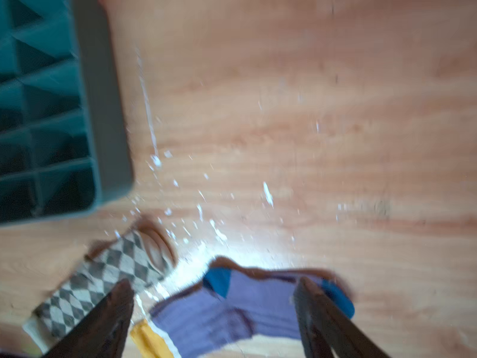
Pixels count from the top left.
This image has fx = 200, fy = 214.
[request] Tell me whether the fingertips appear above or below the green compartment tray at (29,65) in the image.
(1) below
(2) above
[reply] 1
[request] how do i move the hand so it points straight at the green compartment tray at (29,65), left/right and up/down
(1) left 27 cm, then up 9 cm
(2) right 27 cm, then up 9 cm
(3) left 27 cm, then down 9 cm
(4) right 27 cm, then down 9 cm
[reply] 1
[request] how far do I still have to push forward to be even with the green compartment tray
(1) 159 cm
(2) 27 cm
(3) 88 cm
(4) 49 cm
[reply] 2
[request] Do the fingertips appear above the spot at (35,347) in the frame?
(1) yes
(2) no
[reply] 1
